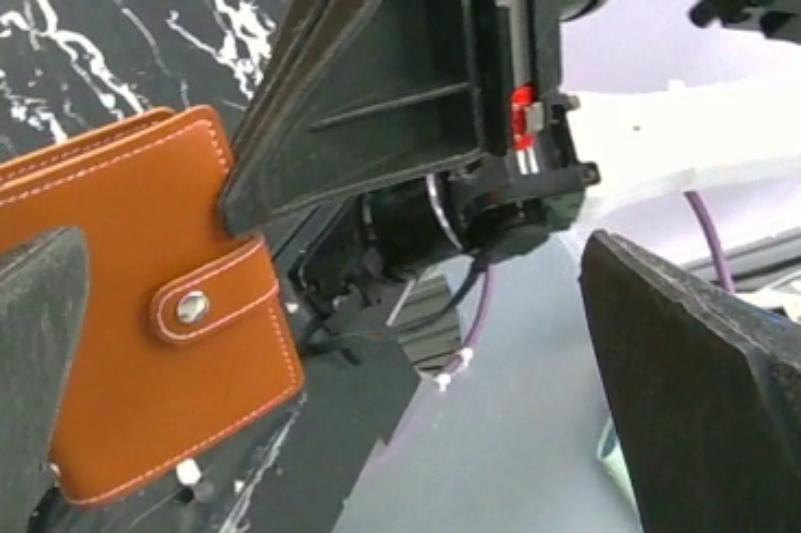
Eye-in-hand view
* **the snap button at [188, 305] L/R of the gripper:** Left
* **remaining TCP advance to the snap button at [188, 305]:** 0.04 m
